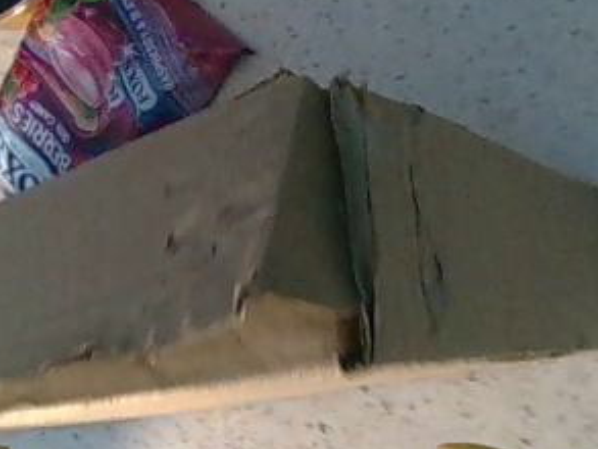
The camera sees the purple packet at (96, 82) at a depth of thirty-seven centimetres.
In the real scene, the purple packet at (96, 82) and the box at (170, 284) are separated by twenty-five centimetres, point to point.
When the box at (170, 284) and pixel (515, 303) are compared by camera distance, the farther is pixel (515, 303).
